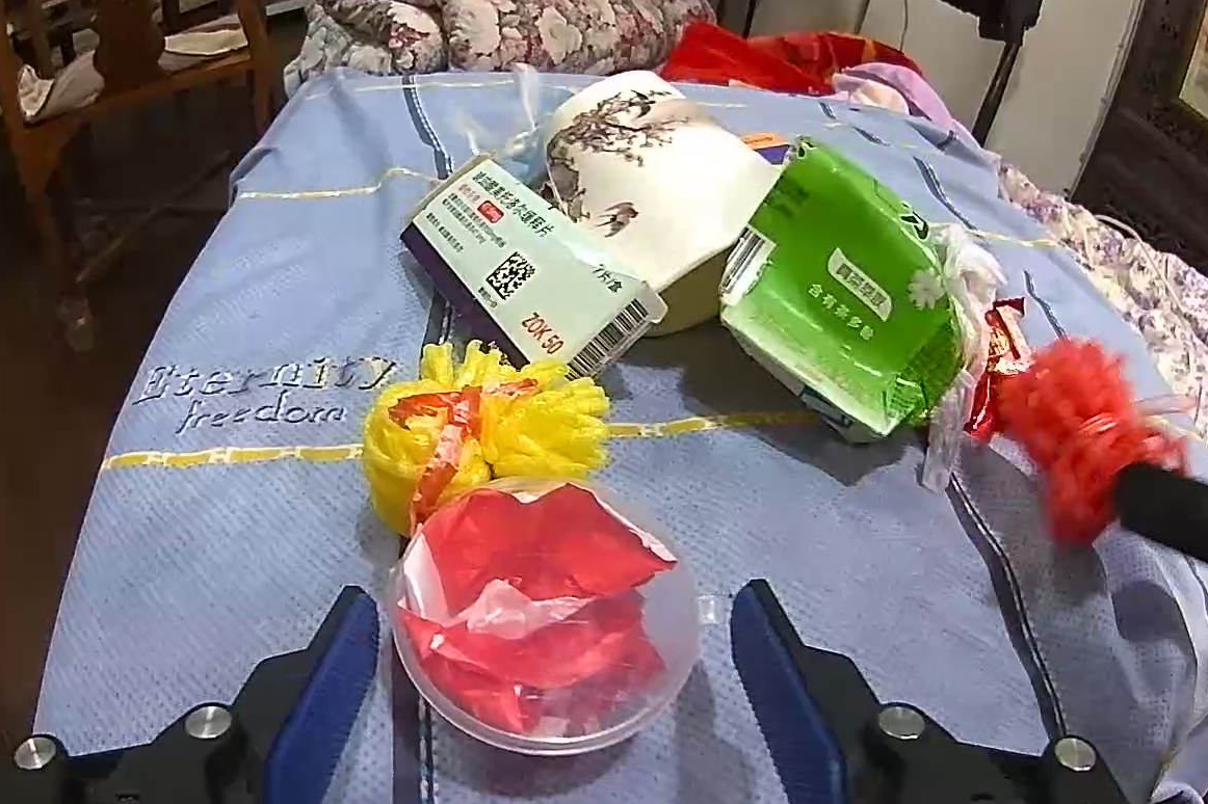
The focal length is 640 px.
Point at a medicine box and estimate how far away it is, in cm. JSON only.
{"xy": [535, 276], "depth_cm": 18.3}
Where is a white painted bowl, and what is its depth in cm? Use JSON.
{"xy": [660, 172], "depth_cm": 18.6}
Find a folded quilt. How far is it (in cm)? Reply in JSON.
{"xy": [515, 6], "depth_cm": 83.3}
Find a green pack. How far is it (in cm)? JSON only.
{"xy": [847, 307], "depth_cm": 16.9}
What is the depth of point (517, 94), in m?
0.37
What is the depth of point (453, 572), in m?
0.11
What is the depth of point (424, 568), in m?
0.11
